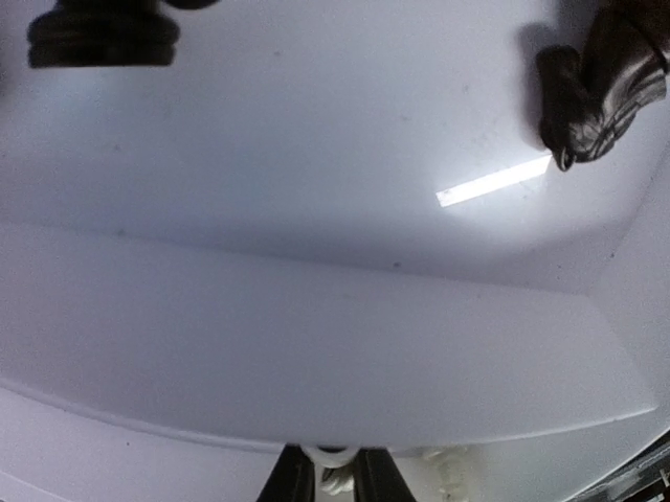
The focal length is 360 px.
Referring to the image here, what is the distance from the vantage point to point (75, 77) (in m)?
0.039

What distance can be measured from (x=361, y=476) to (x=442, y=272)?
1.88 inches

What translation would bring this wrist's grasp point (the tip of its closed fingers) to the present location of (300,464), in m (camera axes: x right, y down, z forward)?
(-0.008, -0.006, -0.021)

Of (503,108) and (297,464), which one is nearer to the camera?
(503,108)

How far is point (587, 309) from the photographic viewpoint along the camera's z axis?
6.3 cm

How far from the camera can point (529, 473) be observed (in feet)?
0.236

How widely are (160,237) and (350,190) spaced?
3.2 cm

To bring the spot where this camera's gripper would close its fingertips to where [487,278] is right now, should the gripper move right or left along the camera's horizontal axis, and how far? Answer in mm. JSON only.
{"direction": "right", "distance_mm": 27}

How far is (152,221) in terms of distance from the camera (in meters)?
0.054

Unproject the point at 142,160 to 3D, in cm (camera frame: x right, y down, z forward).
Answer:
(-2.7, -1.4, 4.8)

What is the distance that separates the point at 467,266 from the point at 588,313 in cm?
3.3

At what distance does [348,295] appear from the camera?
0.056 m

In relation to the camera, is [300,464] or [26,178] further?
[300,464]

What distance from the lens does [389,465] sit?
0.071 meters

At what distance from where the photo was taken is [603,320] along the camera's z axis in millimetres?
61

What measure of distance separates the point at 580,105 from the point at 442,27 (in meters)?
0.023

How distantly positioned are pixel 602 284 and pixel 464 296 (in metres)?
0.036

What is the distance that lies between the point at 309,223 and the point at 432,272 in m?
0.024

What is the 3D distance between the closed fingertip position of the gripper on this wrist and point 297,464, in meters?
0.024

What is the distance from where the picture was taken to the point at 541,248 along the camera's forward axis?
0.058 metres

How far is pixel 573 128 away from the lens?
42 millimetres

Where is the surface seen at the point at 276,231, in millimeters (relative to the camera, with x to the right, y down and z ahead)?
(-8, -3, 56)

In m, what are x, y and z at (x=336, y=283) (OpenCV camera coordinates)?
(0.002, 0.005, 0.058)
